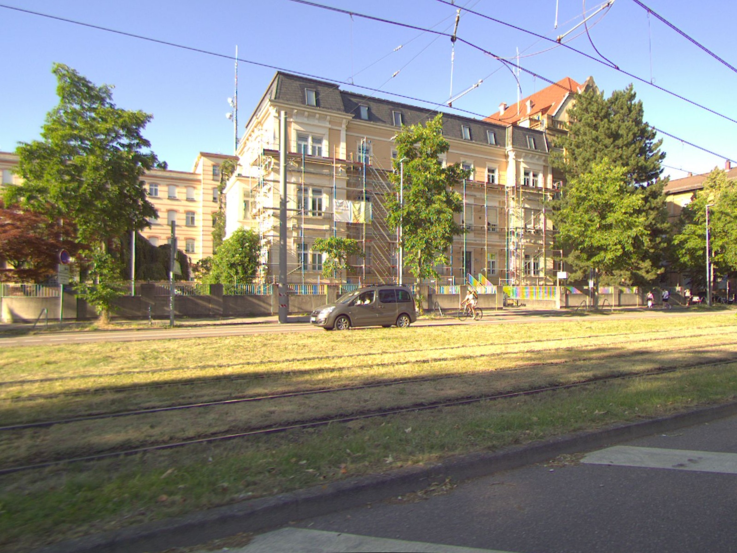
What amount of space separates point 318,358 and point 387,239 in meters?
29.6

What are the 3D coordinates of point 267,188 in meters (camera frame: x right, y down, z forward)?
(-8.01, -6.74, 36.56)

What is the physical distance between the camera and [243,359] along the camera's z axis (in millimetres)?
9400

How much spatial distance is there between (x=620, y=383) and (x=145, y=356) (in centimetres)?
949

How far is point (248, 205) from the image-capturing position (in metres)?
38.0

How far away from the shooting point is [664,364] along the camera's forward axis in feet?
28.0

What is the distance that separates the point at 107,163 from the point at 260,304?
442 inches

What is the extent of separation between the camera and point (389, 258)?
134 feet

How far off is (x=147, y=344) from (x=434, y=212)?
16.1 m

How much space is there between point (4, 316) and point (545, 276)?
44.4m

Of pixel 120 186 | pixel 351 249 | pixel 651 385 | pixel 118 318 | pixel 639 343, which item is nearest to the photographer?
pixel 651 385

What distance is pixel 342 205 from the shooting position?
120 ft

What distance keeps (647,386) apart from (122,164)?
62.5ft

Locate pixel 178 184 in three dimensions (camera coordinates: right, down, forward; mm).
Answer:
(-29420, -13753, 71972)

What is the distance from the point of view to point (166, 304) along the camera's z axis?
81.1ft

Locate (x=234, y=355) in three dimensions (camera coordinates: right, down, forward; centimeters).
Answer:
(-304, 173, 1043)

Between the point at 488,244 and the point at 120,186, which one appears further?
the point at 488,244

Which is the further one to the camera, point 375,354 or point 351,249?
point 351,249

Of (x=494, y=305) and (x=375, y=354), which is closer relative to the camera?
(x=375, y=354)

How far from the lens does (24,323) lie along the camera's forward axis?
1936cm

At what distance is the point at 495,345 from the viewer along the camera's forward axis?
1139cm

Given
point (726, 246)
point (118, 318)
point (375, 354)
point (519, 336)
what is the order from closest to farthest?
point (375, 354) → point (519, 336) → point (118, 318) → point (726, 246)

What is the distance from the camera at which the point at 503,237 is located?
46.5 meters
